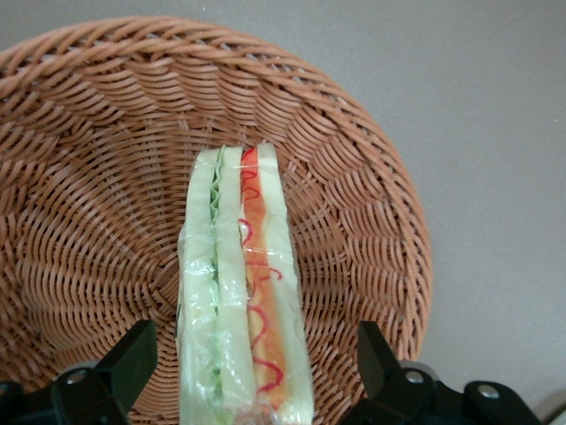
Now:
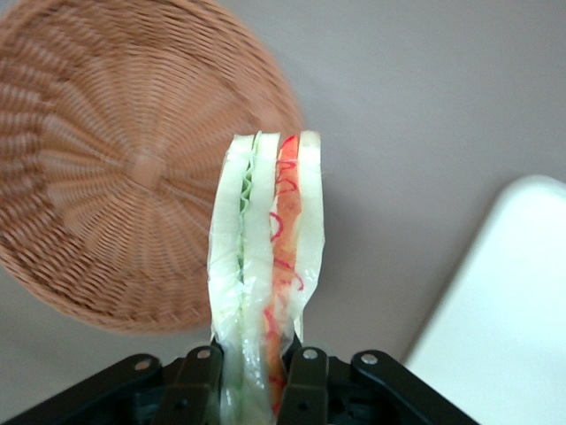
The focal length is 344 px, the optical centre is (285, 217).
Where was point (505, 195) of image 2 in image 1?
out of view
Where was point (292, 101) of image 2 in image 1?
[430, 288]
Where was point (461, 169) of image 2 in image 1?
[539, 370]
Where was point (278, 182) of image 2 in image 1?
moved
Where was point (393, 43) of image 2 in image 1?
[527, 224]
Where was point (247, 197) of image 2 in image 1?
moved
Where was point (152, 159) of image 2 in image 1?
hidden
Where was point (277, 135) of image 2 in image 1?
moved
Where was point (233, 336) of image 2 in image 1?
moved
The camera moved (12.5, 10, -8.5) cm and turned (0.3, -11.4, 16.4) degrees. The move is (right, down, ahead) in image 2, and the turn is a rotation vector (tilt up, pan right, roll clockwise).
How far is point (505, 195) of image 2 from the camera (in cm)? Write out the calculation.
In image 1: out of view, so can't triangulate
Depth by eye ≈ 31.6 cm
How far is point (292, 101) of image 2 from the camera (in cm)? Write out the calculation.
In image 1: (430, 288)
Lens distortion: small
Corrected for the turn = (430, 288) rotated by (-0.3, 11.4, -16.4) degrees = (536, 239)
Parallax in x = 536 - 292 = 244 px
Pixels from centre = 536 - 285 = 251 px
Depth = (focal length · move right - pixels from centre · move ahead) / parallax = (344 · 12.5 - 251 · (-8.5)) / 244 = (4300 - (-2133.5)) / 244 = 6433.5 / 244 = 26.4 cm
